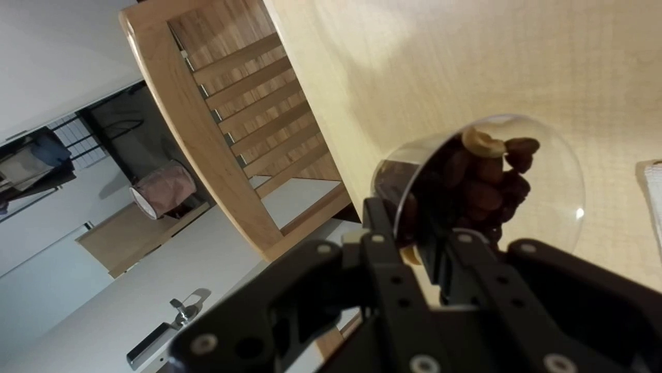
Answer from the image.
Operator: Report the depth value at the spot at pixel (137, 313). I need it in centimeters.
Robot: 163.4 centimetres.
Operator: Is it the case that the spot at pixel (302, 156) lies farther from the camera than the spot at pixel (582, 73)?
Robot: Yes.
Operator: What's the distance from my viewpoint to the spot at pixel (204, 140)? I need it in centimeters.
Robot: 62.7 centimetres.
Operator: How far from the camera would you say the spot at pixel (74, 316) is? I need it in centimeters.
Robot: 188.3 centimetres.
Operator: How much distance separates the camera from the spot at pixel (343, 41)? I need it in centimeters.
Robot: 42.1 centimetres.
